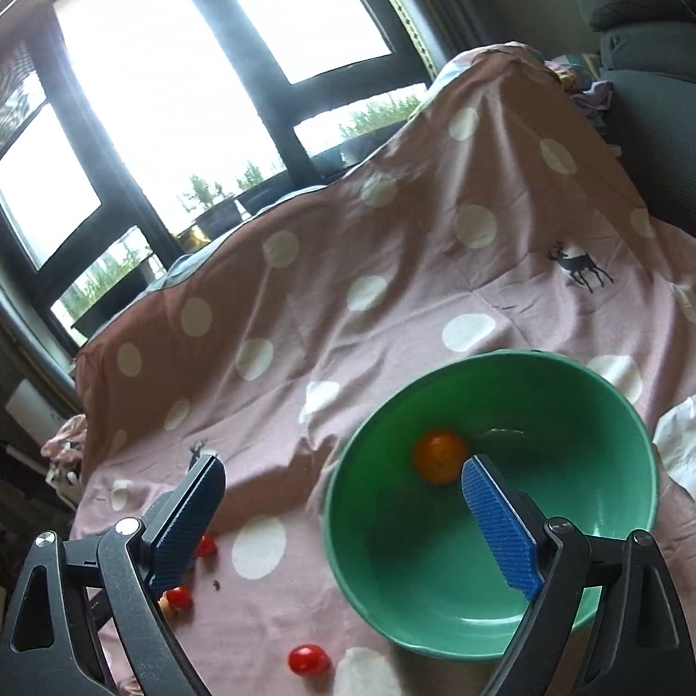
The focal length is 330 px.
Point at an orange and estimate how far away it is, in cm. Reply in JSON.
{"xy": [440, 456], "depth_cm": 23.3}
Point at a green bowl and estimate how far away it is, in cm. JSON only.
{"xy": [615, 412], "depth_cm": 15.4}
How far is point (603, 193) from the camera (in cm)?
33.5
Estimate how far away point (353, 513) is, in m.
0.21
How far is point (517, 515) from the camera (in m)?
0.07
